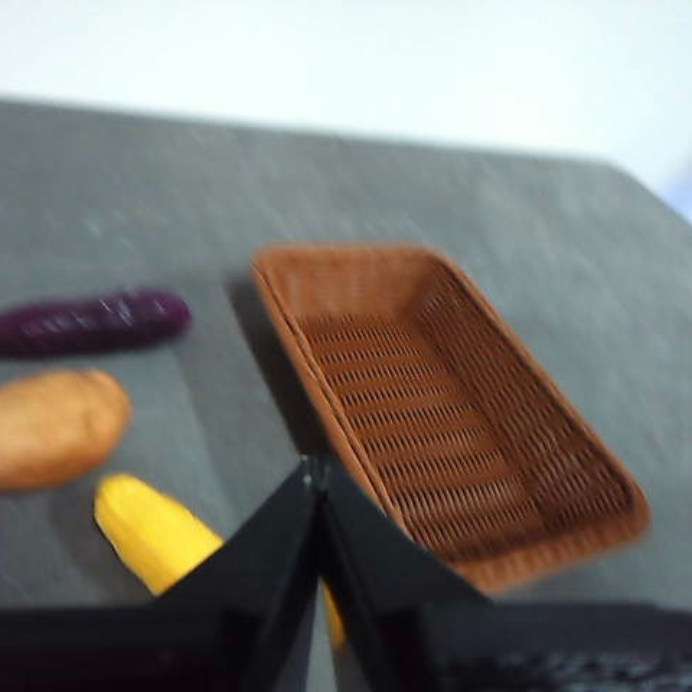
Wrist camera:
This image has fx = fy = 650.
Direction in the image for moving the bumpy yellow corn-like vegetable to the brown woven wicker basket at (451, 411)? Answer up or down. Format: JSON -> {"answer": "up"}
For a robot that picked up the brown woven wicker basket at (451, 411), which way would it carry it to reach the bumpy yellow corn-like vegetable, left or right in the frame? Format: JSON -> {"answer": "left"}
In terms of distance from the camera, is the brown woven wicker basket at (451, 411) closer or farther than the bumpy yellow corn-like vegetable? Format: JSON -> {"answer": "farther"}
